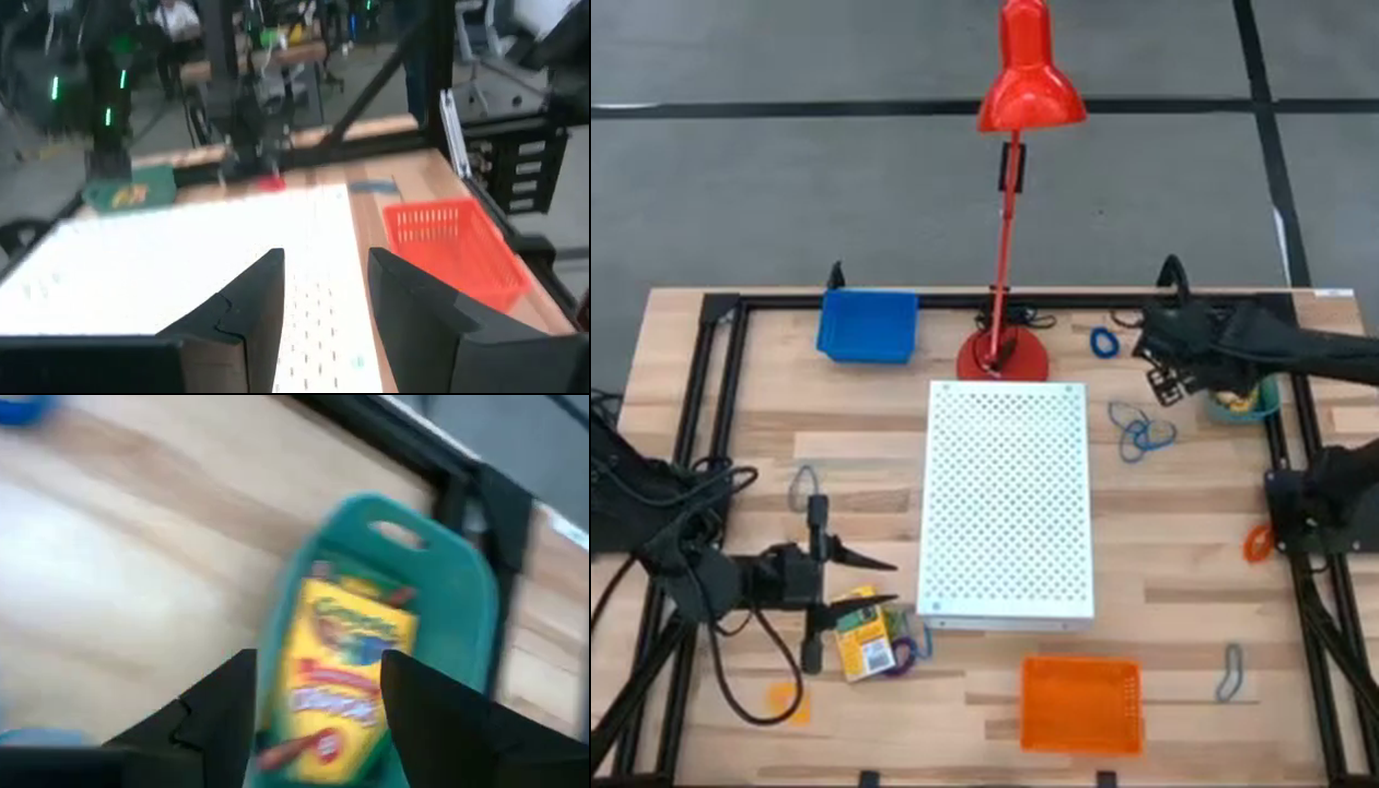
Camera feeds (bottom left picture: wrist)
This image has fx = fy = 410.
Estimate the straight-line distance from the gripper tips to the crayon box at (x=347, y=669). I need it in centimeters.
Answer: Measured at the fingertips, my distance to the crayon box at (x=347, y=669) is 10.7 centimeters.
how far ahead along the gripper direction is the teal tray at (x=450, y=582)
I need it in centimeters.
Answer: Looking down the gripper's axis, the fingertips are behind the teal tray at (x=450, y=582) by 11.5 centimeters.
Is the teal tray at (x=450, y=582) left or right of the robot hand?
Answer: Relative to my fingers, the teal tray at (x=450, y=582) is on my right.
